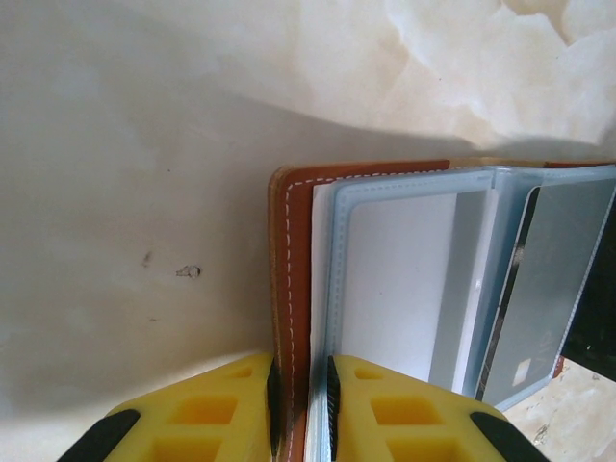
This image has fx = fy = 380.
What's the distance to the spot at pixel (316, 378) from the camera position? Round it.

9 centimetres.

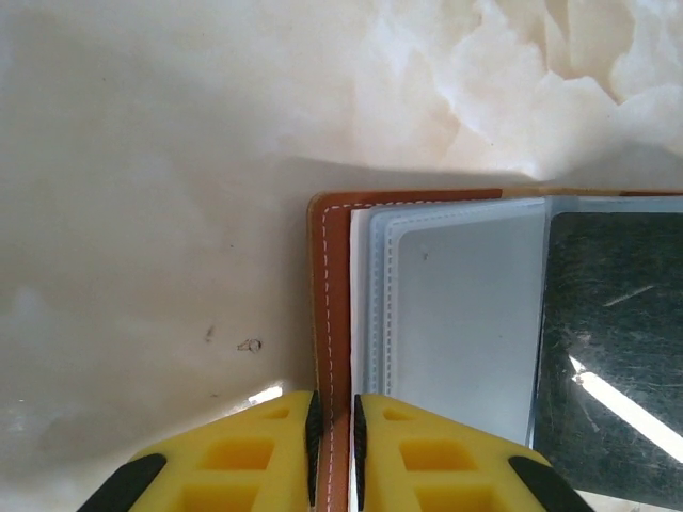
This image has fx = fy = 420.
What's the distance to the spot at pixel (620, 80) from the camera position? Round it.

13 centimetres.

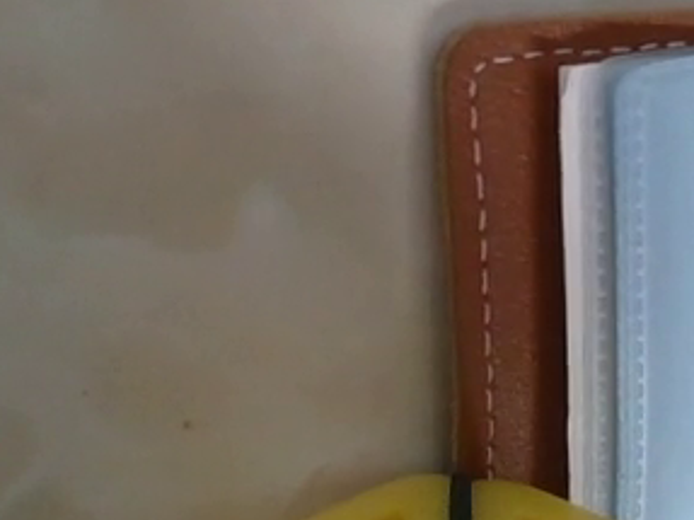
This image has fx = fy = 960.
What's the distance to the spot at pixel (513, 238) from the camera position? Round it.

9 centimetres.

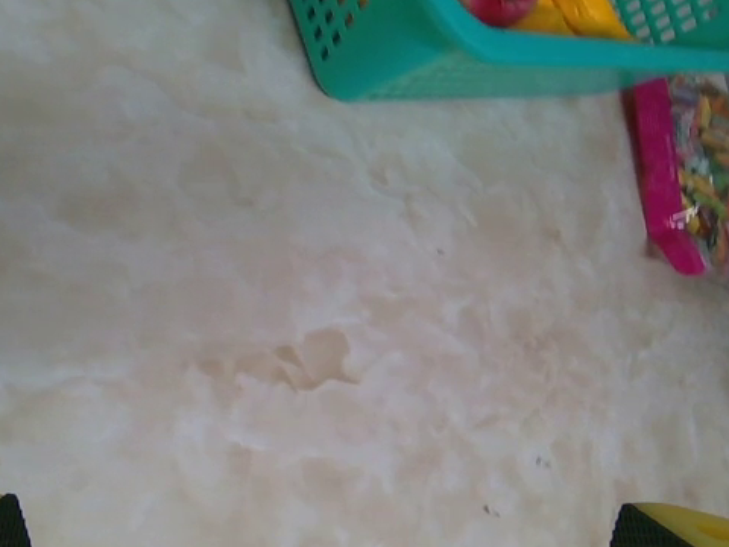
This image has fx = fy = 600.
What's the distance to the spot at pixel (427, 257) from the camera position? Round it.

33 centimetres.

